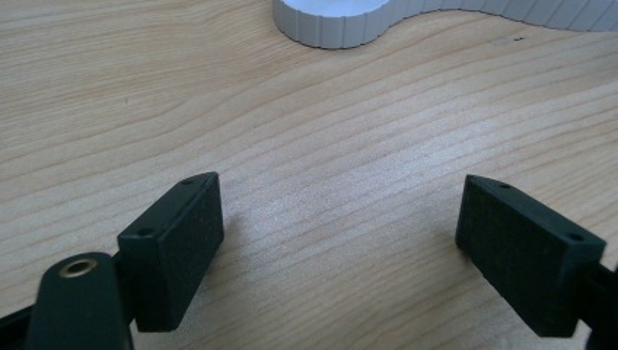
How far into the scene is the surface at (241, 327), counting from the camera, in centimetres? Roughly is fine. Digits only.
11
